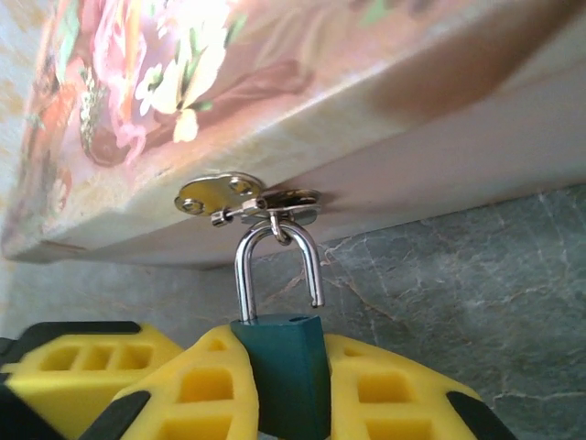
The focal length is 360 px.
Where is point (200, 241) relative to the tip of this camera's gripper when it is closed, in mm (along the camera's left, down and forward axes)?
(34, -27, 33)

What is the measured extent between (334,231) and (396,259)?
0.95 inches

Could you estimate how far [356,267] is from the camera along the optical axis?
5.42 inches

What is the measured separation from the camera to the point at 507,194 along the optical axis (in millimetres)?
104

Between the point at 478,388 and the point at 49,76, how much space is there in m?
0.193

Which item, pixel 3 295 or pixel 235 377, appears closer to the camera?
pixel 235 377

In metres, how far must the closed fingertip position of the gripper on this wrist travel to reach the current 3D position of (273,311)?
0.068

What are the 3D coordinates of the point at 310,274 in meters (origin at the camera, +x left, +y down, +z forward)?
(-0.004, 0.014, 0.090)

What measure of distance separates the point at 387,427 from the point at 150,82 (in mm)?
89

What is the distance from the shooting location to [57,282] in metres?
0.332

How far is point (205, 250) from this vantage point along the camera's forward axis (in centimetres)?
14.4

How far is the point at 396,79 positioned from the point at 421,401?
53mm

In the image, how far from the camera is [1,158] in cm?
49.8

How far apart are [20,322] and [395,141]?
0.457 m

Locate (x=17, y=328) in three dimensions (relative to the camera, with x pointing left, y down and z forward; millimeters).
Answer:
(298, 119, 379)

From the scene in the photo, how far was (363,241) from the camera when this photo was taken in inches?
5.43

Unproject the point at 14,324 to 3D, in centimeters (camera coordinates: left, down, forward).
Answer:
(31.0, 11.8, 38.9)

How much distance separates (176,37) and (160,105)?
17 millimetres

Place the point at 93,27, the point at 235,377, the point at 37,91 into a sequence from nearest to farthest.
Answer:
the point at 235,377 < the point at 93,27 < the point at 37,91

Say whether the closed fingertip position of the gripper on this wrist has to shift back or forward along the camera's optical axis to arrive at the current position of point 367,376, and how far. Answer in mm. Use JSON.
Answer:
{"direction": "back", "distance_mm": 22}

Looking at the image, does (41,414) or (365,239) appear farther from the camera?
(365,239)

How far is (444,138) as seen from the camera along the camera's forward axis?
0.217 feet

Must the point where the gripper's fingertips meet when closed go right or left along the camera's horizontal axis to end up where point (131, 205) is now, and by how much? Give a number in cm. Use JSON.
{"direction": "left", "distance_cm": 4.0}

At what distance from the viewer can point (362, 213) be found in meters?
0.111

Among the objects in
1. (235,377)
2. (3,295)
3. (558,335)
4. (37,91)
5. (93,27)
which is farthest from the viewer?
(3,295)

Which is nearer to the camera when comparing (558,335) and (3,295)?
(558,335)

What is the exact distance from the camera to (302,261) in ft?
0.507
